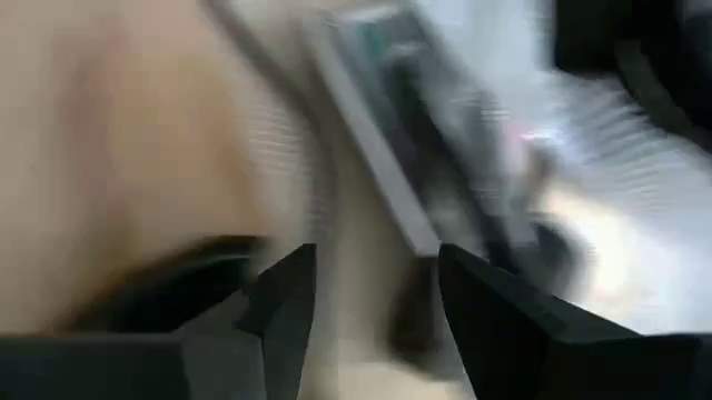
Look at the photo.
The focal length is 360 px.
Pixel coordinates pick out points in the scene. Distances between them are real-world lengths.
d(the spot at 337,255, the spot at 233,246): 5.2 centimeters
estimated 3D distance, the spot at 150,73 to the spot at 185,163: 3.9 centimeters
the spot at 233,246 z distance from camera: 15.5 centimeters
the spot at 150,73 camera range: 14.6 centimeters
